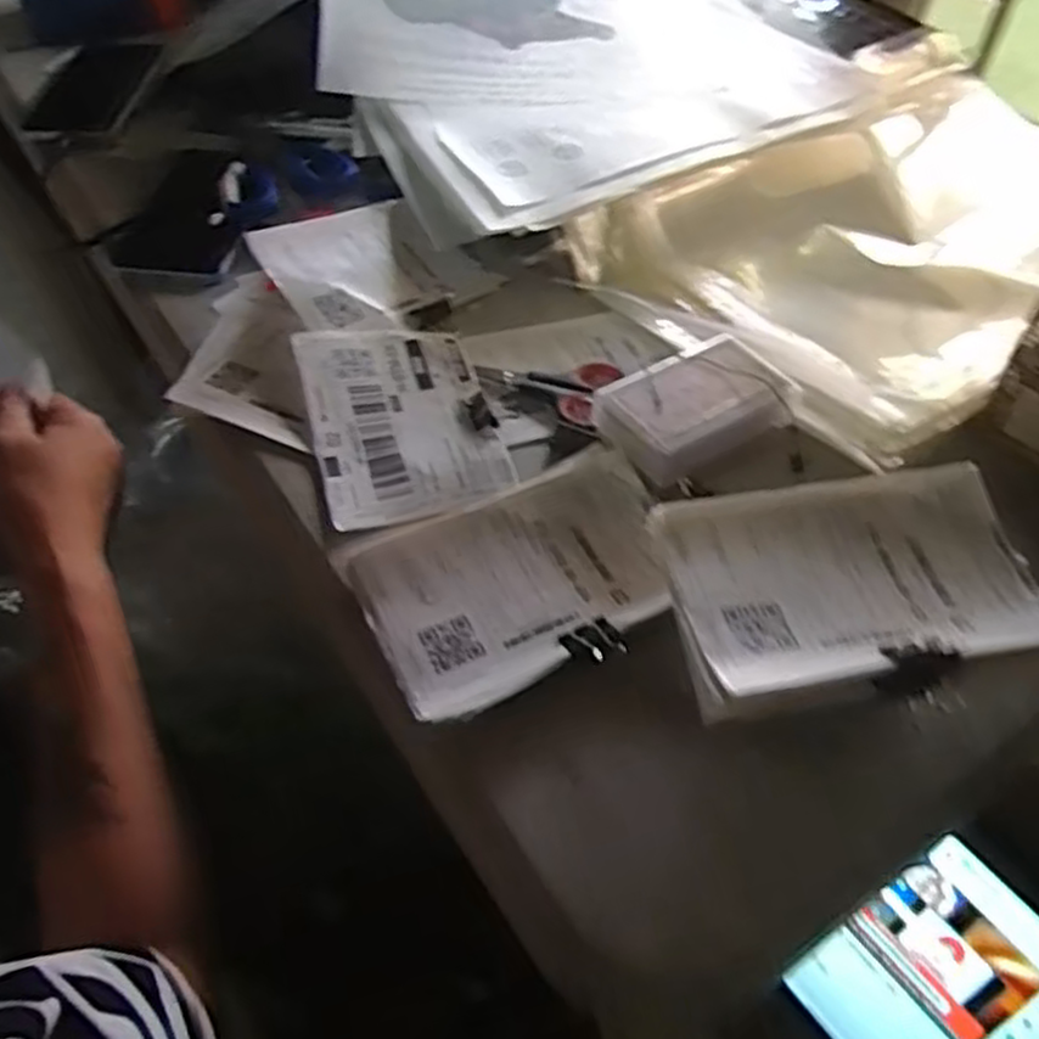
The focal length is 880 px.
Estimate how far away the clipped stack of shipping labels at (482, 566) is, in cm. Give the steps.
Opposite edges: (363, 614), (649, 495)
Real span ≈ 15.1 cm
Apparent span = √((649 − 363)² + (614 − 495)²) = 310 px
Depth = focal length × real span / apparent span = 880 × 15.1 / 310 = 42.9 cm
